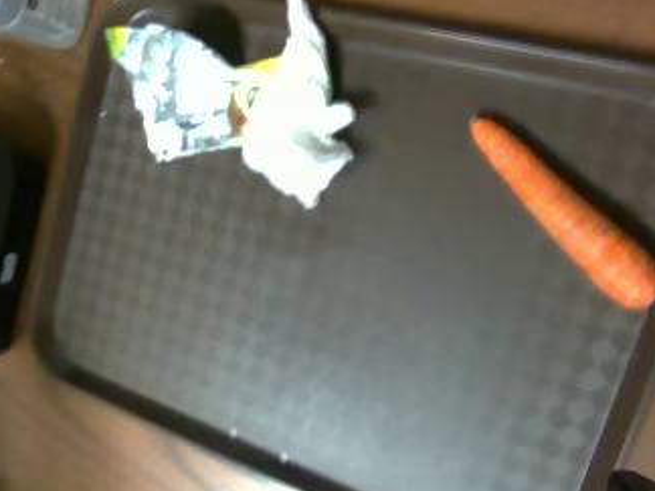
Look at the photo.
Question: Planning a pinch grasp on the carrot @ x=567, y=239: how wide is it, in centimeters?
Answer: The real-world width of the carrot @ x=567, y=239 is close to 2.9 cm.

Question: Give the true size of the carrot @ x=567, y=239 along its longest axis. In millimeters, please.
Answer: Measured end to end, the carrot @ x=567, y=239 is approximately 136 mm.

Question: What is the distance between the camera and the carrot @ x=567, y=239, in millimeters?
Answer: From the viewpoint of this photo, the carrot @ x=567, y=239 is 352 mm away.

